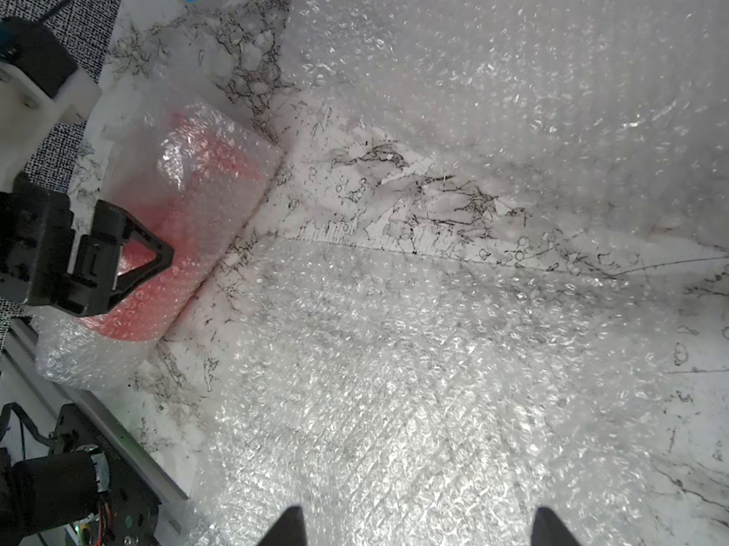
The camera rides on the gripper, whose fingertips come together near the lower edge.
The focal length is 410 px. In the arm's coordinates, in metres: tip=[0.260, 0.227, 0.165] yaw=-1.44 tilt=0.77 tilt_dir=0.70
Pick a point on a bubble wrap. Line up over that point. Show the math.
Bubble wrap: pixel (428, 396)
Going straight down, the gripper lands at: (550, 443)
Error right in the picture ≈ -0.076 m
Error up in the picture ≈ 0.021 m
Picture right, in the arm's axes = (cos(yaw), sin(yaw)) = (cos(-1.44), sin(-1.44)) = (0.130, -0.991)
Picture up, in the arm's axes = (-sin(yaw), cos(yaw)) = (0.991, 0.130)
Move = error right × picture right + error up × picture up = -0.076 × (0.130, -0.991) + 0.021 × (0.991, 0.130) = (0.011, 0.078) m
Target = tip + move = (0.260, 0.227) + (0.011, 0.078) = (0.271, 0.305) m
Length of the move = √(0.011² + 0.078²) = 0.079 m
Lined up before moving (within 0.02 m)? 0.079 ≥ 0.02, so no
